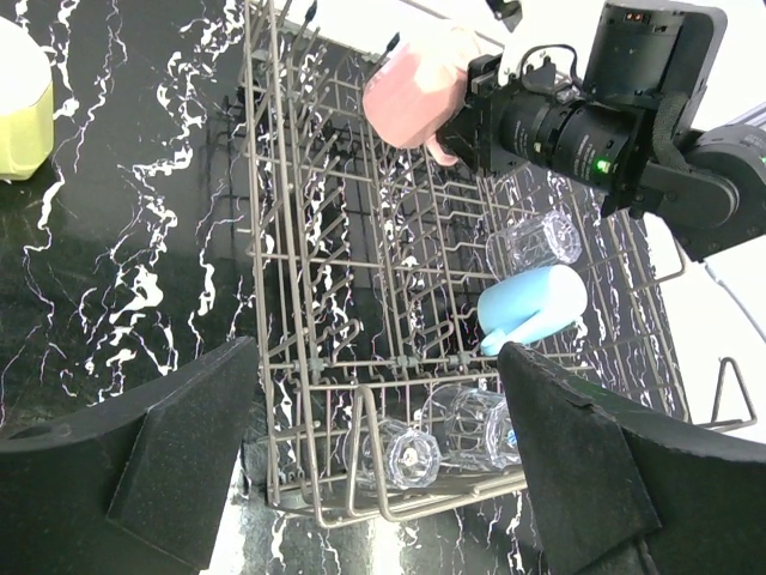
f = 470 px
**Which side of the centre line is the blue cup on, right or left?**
right

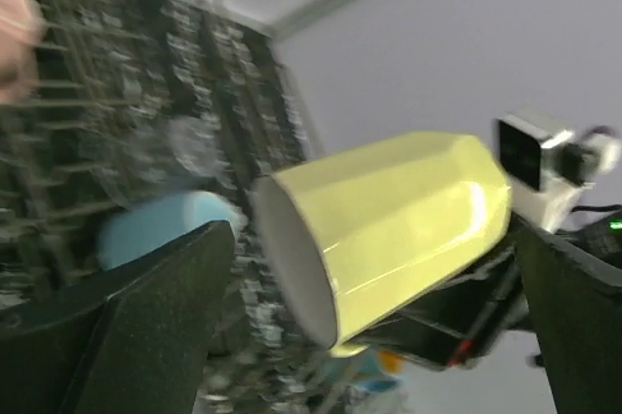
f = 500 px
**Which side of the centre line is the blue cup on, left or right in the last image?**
left

